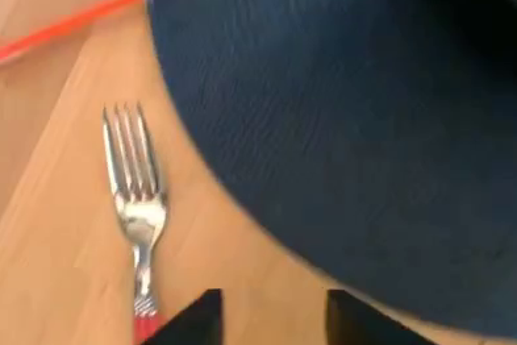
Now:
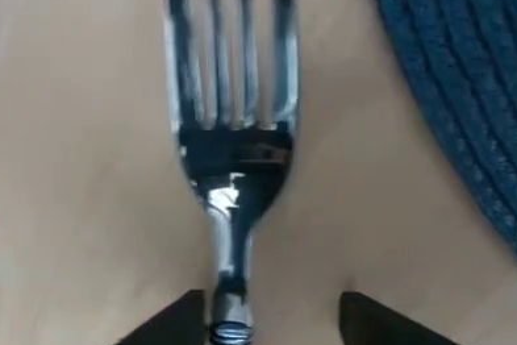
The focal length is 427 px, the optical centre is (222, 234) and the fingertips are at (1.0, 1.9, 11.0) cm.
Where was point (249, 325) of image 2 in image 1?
[154, 295]
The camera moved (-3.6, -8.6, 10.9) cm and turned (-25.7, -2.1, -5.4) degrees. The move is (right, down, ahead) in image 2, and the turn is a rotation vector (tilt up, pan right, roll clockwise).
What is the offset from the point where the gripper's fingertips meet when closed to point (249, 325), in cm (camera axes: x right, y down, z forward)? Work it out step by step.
Match in image 1: (154, 295)
Lens distortion: small
Corrected for the turn = (154, 295) rotated by (25.7, 2.1, 5.4) degrees = (171, 93)
Parallax in y = 93 − 325 = -232 px
Pixels from centre = 93 − 234 = -141 px
Depth = (focal length × move down − pixels from centre × move ahead) ÷ parallax = (427 × (-8.6) − (-141) × 10.9) ÷ (-232) = (-3672.2 − (-1536.9)) ÷ (-232) = -2135.3 ÷ (-232) = 9.2 cm
Right of the camera = (x − centre x) × depth ÷ focal length = (249 − 222) × 9.2 ÷ 427 = 0.6 cm
Down from the camera = (y − centre y) × depth ÷ focal length = (325 − 234) × 9.2 ÷ 427 = 2.0 cm
Offset = (right, down, depth) − fingertips = (0.6, 2.0, 9.2) − (1.0, 1.9, 11.0) = (-0.4, 0.1, -1.8) cm
Is that point where the fingertips would close? yes
